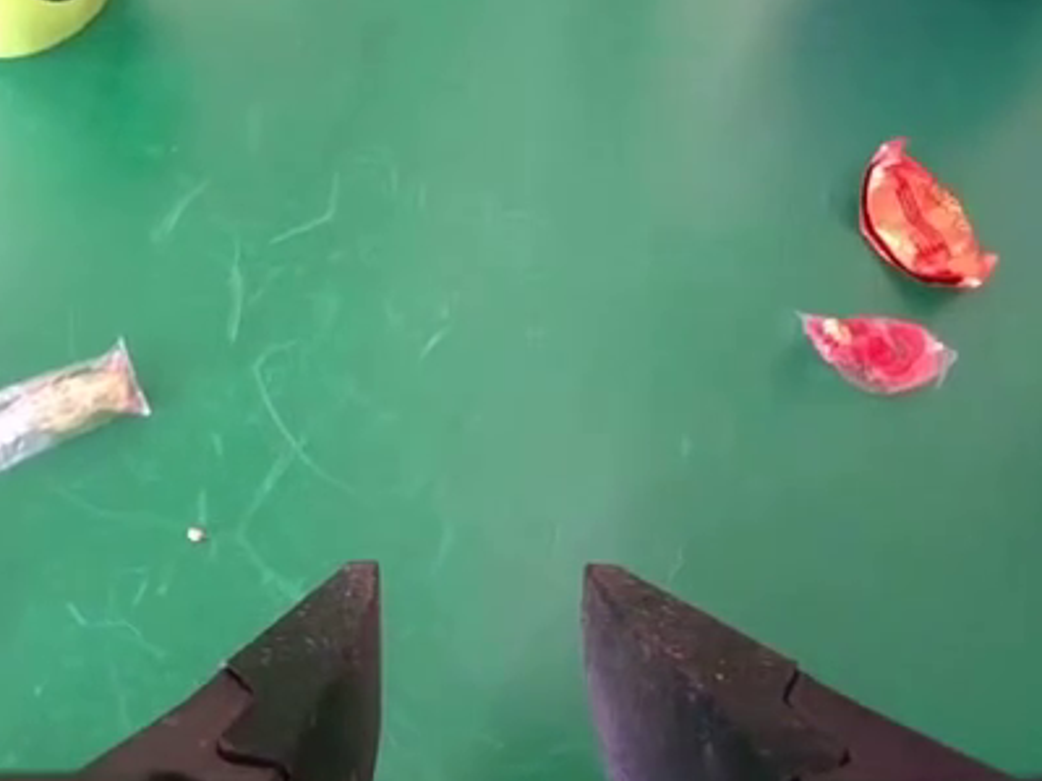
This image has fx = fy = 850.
Do you know how wide the red candy wrapper at column 912, row 220 is?
=> around 1.6 inches
Whats the length of the red candy wrapper at column 912, row 220
=> around 2.7 inches
Find the distance between the red candy wrapper at column 912, row 220 and the camera.
=> around 15.1 inches
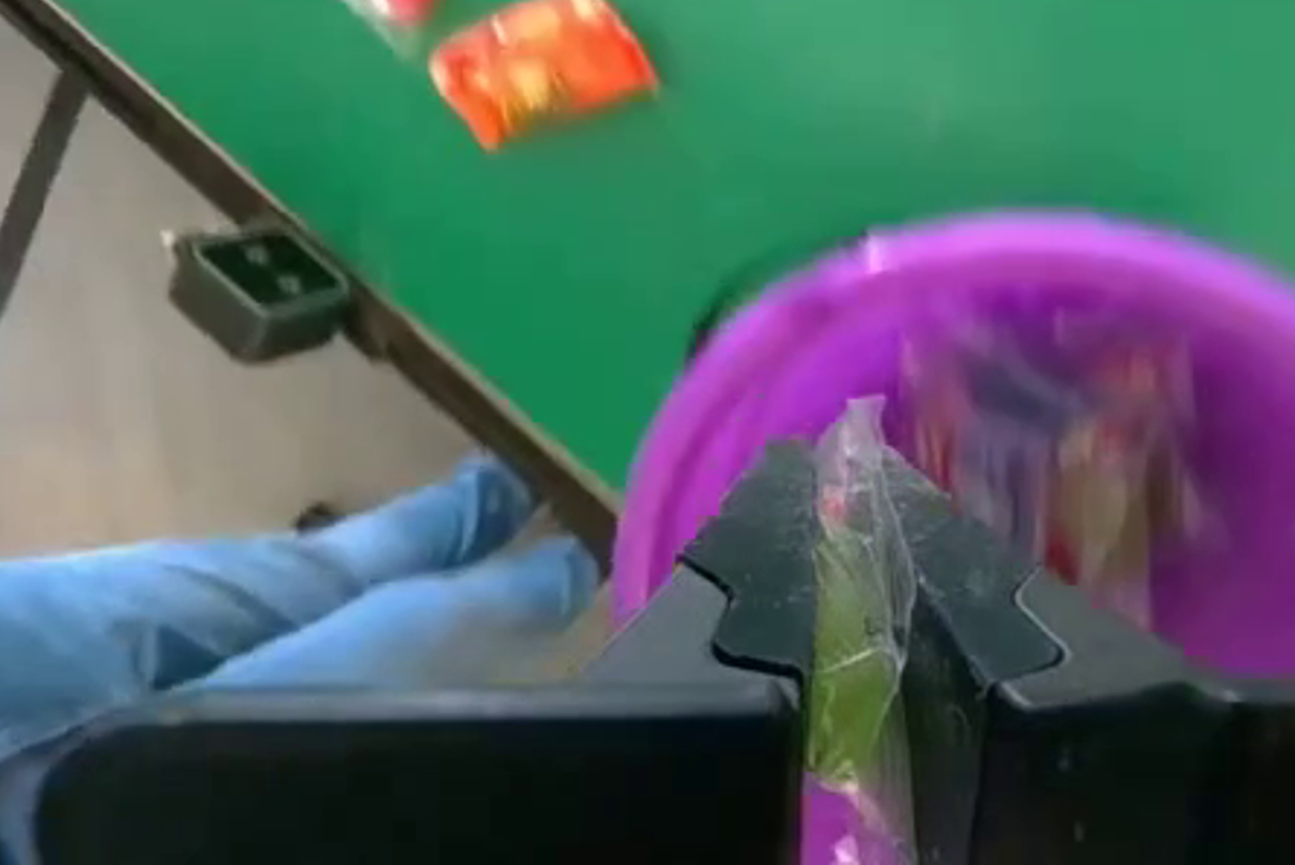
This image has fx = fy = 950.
Do you know how wide the red packet at column 548, row 62 is?
=> around 1.6 inches
Find the distance between the red packet at column 548, row 62 and the camera.
=> around 12.5 inches
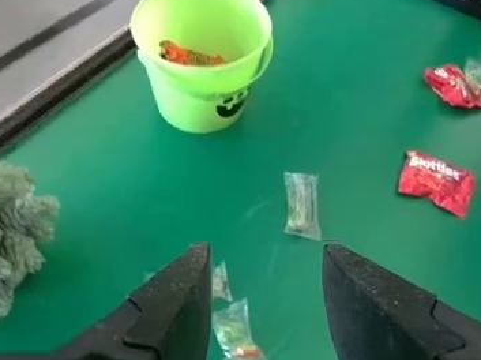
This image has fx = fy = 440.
Find the distance between the red candy wrapper at column 435, row 180 and the camera.
=> around 19.6 inches
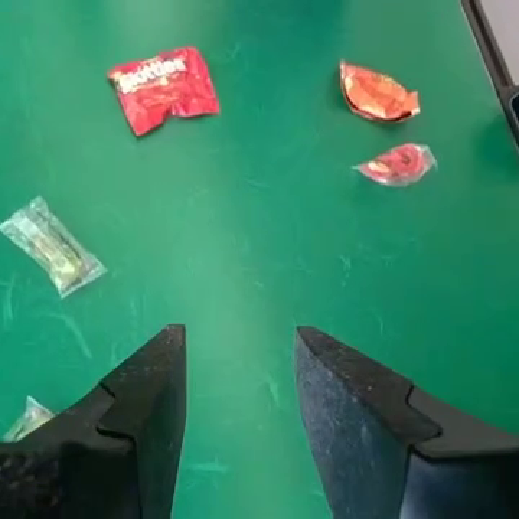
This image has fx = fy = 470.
Find the distance between the red candy wrapper at column 162, row 84 and the camera.
=> around 15.1 inches
